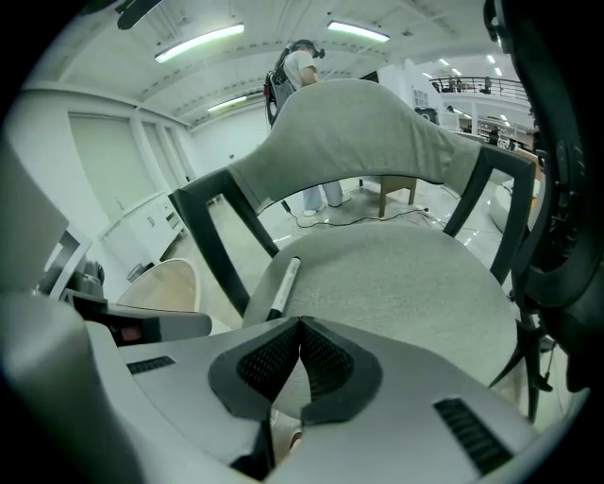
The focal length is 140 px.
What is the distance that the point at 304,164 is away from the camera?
0.323 metres

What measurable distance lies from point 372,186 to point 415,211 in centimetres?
75.0

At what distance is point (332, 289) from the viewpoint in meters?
0.200

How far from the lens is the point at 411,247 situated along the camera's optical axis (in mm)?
228

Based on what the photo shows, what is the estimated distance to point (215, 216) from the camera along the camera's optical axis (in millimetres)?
2271

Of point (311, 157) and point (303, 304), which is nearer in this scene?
point (303, 304)

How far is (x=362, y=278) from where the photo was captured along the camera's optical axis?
0.203 meters

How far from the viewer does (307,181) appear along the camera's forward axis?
347mm

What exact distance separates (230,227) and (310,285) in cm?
172.9

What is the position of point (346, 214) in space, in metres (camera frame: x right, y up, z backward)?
(0.405, 0.296, -1.237)

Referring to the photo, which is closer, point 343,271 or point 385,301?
point 385,301

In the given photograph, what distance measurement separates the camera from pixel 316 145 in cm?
31.0

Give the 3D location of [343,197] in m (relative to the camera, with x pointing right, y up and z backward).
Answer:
(0.450, 0.533, -1.447)

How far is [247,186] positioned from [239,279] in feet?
0.565

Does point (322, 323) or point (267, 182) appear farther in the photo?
point (267, 182)

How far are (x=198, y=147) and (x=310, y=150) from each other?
20.509 feet

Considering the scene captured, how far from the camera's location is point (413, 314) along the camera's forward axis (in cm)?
14.0
